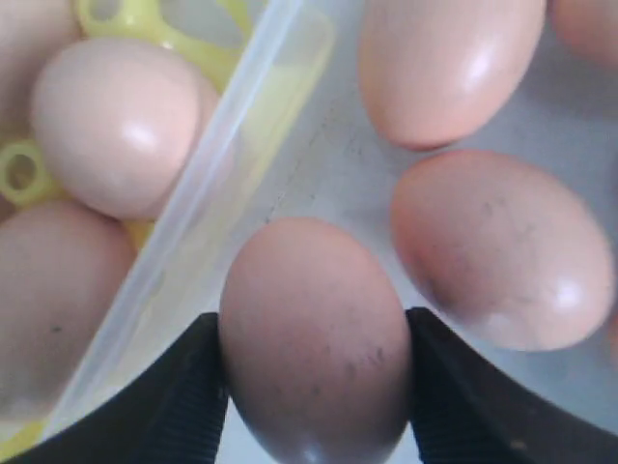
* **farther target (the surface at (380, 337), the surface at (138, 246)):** the surface at (138, 246)
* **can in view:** false
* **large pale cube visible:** false
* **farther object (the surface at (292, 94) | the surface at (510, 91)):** the surface at (292, 94)
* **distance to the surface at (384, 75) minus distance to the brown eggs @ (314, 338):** 1.0 inches
